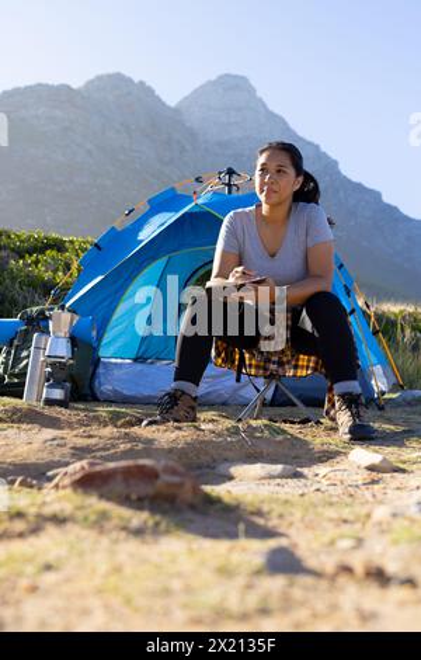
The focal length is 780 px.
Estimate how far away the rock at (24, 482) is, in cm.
203.3
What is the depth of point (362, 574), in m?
1.265
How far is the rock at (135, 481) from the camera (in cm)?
176.7
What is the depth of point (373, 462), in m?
2.613
